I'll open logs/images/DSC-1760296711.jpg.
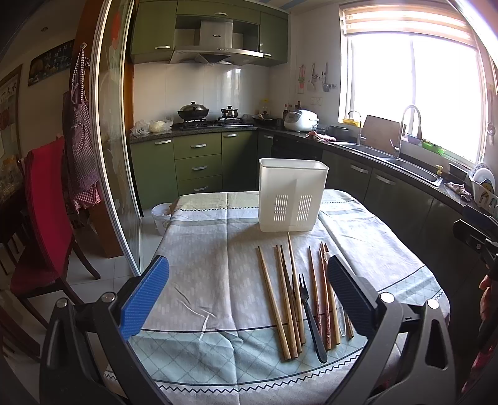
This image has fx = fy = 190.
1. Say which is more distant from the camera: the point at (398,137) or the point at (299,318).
The point at (398,137).
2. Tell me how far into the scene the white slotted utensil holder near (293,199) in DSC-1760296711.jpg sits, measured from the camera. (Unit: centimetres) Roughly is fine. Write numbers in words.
Forty centimetres.
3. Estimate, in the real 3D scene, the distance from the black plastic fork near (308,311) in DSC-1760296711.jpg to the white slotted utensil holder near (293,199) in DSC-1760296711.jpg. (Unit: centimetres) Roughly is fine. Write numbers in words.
Twenty-three centimetres.
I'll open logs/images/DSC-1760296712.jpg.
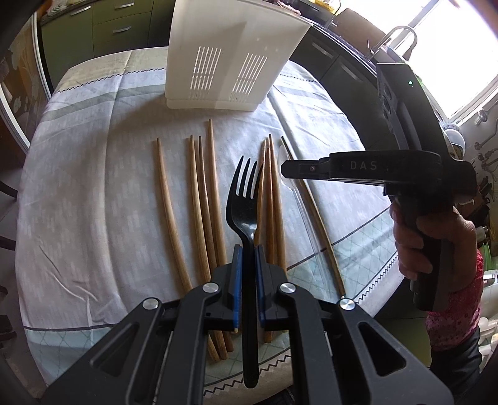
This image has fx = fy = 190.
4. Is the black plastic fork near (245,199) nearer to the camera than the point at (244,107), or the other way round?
The black plastic fork near (245,199).
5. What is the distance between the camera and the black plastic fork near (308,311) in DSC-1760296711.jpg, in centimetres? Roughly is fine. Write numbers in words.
Twenty-five centimetres.
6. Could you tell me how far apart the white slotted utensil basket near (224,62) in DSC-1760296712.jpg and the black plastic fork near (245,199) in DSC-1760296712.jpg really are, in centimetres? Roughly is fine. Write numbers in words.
Sixteen centimetres.
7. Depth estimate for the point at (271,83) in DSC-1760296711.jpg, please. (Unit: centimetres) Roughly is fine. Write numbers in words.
Two hundred nineteen centimetres.
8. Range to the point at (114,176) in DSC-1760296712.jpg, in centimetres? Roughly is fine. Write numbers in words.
Sixteen centimetres.
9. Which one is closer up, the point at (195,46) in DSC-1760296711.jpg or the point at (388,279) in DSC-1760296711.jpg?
The point at (388,279) in DSC-1760296711.jpg.
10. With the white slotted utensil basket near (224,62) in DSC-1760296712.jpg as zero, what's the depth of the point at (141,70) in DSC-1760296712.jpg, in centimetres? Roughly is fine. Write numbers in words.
Six centimetres.
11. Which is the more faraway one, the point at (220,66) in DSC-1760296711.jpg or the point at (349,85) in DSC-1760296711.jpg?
The point at (220,66) in DSC-1760296711.jpg.
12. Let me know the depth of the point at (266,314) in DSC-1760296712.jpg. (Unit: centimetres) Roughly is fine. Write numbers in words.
Seven centimetres.
